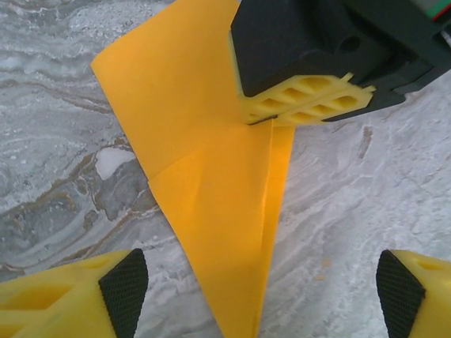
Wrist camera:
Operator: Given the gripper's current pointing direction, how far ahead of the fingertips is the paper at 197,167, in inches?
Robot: Approx. 3.1 in.
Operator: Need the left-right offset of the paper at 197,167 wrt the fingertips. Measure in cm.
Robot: Close to 3.5 cm left.
